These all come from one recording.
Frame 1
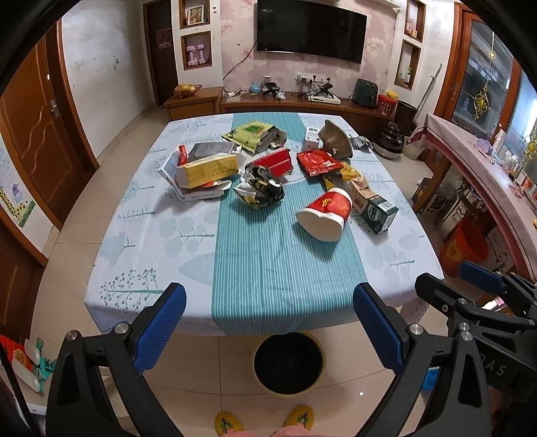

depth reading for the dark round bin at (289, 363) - 69.1 centimetres
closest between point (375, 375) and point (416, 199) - point (375, 375)
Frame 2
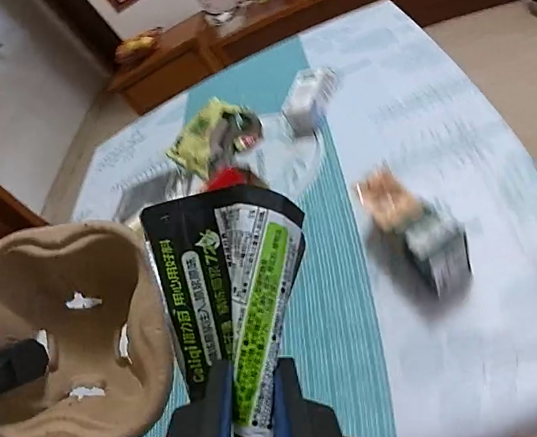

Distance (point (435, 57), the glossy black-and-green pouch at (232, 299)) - 47.7 centimetres
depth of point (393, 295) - 30.8 centimetres
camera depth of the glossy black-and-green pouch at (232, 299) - 11.5 centimetres
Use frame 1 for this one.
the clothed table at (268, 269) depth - 29.3 centimetres
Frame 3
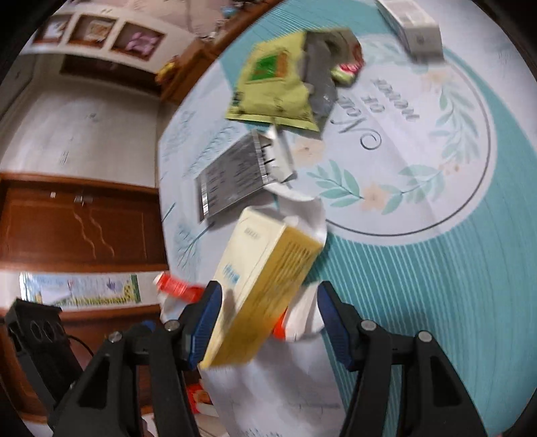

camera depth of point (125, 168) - 176.6 centimetres
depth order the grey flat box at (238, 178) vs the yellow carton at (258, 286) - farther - the grey flat box
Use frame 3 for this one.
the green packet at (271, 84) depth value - 15.4 centimetres
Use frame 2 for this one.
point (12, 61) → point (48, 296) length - 312.4 centimetres
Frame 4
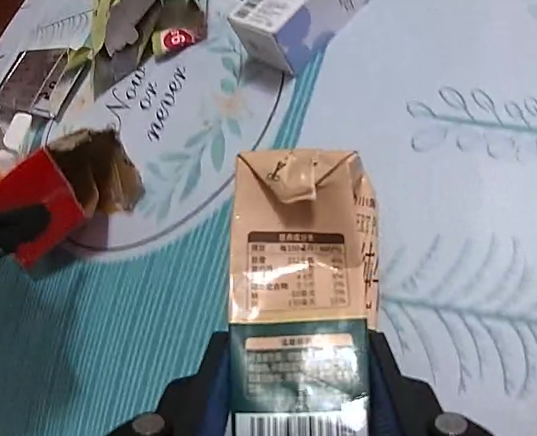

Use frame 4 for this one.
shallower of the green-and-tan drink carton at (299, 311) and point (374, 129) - the green-and-tan drink carton at (299, 311)
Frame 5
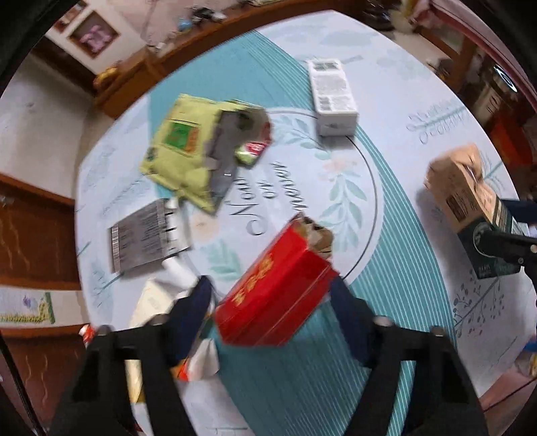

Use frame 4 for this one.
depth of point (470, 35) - 18.4 centimetres
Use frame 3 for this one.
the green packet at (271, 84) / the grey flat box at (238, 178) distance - 9.6 centimetres
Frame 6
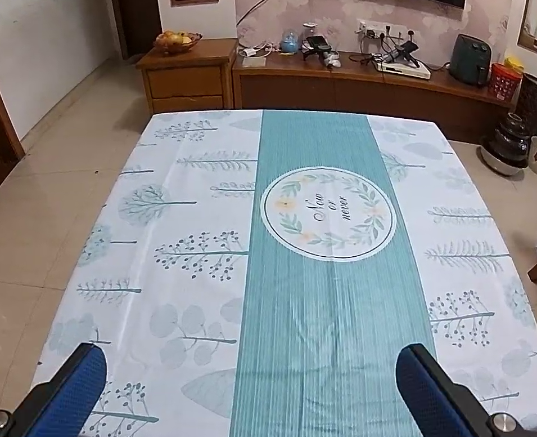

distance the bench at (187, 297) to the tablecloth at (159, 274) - 5.3 centimetres
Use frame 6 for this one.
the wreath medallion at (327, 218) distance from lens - 49.9 centimetres
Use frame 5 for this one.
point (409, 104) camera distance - 15.8 centimetres
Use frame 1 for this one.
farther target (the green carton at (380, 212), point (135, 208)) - point (135, 208)
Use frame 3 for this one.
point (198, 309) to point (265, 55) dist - 22.2 centimetres
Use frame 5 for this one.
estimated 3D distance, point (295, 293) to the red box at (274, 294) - 1.4 centimetres
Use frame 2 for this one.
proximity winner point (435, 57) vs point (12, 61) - point (435, 57)
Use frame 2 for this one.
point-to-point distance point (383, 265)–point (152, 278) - 22.3 centimetres
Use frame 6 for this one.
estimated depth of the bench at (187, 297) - 40.2 centimetres
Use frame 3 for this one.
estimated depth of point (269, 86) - 15.7 centimetres
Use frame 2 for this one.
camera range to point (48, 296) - 16.9 centimetres
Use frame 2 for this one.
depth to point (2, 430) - 12.2 centimetres
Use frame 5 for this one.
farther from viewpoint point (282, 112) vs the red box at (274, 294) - point (282, 112)
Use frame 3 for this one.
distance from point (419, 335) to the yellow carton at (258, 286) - 9.1 centimetres
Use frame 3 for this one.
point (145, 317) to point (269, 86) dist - 182.7 centimetres
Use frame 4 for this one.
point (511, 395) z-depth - 12.6 centimetres
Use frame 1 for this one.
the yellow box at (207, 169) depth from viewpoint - 35.2 centimetres
